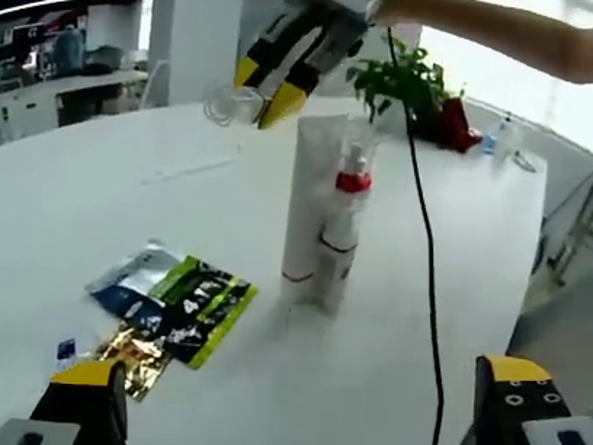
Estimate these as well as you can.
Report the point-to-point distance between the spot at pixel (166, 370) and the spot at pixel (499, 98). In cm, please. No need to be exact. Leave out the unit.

261

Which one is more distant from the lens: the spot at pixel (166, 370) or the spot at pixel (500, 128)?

spot at pixel (500, 128)

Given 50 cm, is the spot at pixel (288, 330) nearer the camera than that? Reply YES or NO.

YES

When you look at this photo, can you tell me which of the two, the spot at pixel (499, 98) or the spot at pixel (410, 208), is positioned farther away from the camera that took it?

spot at pixel (499, 98)

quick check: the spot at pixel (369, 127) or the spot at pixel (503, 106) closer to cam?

spot at pixel (369, 127)

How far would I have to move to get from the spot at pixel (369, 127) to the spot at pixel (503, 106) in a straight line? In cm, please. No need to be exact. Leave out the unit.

169

